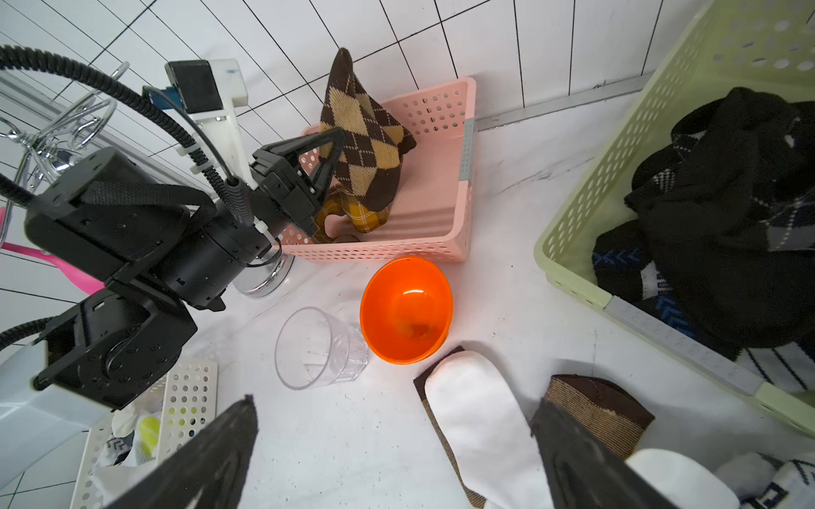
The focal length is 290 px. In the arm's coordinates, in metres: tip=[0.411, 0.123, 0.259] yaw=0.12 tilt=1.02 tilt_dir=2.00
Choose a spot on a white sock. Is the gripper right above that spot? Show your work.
White sock: at (476, 410)
Where the gripper would land: (501, 417)
Error right in the image ≈ -0.024 m
Error up in the image ≈ 0.005 m
Image right, in the arm's axes = (cos(yaw), sin(yaw)) = (cos(0.12), sin(0.12)) = (0.993, 0.120)
Image up, in the arm's axes = (-sin(yaw), cos(yaw)) = (-0.120, 0.993)
Move = error right × image right + error up × image up = -0.024 × (0.993, 0.120) + 0.005 × (-0.120, 0.993) = (-0.024, 0.002) m
Goal = tip + move = (0.411, 0.123) + (-0.024, 0.002) = (0.387, 0.125) m
Distance to move = √((-0.024)² + 0.002²) = 0.024 m
Lined up (within 0.02 m)? 0.024 ≥ 0.02, so no
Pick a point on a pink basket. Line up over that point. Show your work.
Pink basket: at (425, 228)
Where the gripper would land: (501, 417)
Error right in the image ≈ -0.067 m
Error up in the image ≈ 0.219 m
Image right, in the arm's axes = (cos(yaw), sin(yaw)) = (cos(0.12), sin(0.12)) = (0.993, 0.120)
Image up, in the arm's axes = (-sin(yaw), cos(yaw)) = (-0.120, 0.993)
Move = error right × image right + error up × image up = -0.067 × (0.993, 0.120) + 0.219 × (-0.120, 0.993) = (-0.093, 0.209) m
Goal = tip + move = (0.411, 0.123) + (-0.093, 0.209) = (0.318, 0.332) m
Distance to move = √((-0.093)² + 0.209²) = 0.229 m
Lined up before the move (within 0.02 m)? 0.229 ≥ 0.02, so no
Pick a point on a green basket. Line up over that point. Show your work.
Green basket: at (728, 34)
Where the gripper would land: (501, 417)
Error right in the image ≈ 0.263 m
Error up in the image ≈ 0.299 m
Image right, in the arm's axes = (cos(yaw), sin(yaw)) = (cos(0.12), sin(0.12)) = (0.993, 0.120)
Image up, in the arm's axes = (-sin(yaw), cos(yaw)) = (-0.120, 0.993)
Move = error right × image right + error up × image up = 0.263 × (0.993, 0.120) + 0.299 × (-0.120, 0.993) = (0.225, 0.328) m
Goal = tip + move = (0.411, 0.123) + (0.225, 0.328) = (0.636, 0.451) m
Distance to move = √(0.225² + 0.328²) = 0.398 m
Lined up before the move (within 0.02 m)? 0.398 ≥ 0.02, so no
